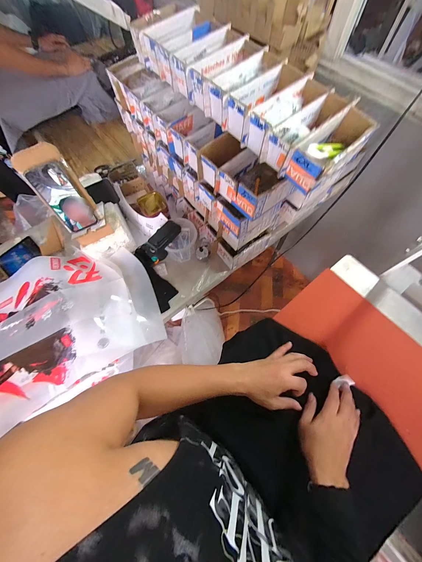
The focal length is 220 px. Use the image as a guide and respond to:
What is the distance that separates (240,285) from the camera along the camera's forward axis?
5.109ft

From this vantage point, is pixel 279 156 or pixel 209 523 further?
pixel 279 156

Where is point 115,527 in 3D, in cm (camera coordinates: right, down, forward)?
(-6.6, 17.1, 15.3)

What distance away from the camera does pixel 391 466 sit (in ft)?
1.373

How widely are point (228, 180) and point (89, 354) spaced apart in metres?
0.527

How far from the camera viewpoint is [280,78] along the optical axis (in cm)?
48.7

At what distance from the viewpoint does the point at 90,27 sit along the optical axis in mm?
1539

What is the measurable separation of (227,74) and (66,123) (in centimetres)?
103.1

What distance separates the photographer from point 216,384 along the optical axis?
394mm

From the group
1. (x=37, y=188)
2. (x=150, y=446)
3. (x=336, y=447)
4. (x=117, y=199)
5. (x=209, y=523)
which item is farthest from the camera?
(x=117, y=199)

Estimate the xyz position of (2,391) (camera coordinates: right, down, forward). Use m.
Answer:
(-0.543, 0.289, 0.575)

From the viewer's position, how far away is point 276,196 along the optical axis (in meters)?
0.480

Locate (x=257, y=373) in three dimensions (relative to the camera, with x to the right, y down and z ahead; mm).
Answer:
(87, 174, 414)

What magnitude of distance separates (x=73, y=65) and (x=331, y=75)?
1133 mm

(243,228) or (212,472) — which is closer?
(212,472)

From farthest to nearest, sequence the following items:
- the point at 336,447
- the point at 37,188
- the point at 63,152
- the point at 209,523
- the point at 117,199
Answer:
1. the point at 63,152
2. the point at 117,199
3. the point at 37,188
4. the point at 336,447
5. the point at 209,523

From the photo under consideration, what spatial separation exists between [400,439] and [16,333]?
0.937 meters

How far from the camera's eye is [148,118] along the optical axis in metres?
0.600

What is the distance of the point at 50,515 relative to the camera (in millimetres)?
146

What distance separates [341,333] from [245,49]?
2.304 ft

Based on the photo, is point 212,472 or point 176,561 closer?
point 176,561

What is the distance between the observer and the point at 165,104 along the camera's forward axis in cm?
59.7

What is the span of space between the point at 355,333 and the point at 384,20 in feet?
2.874
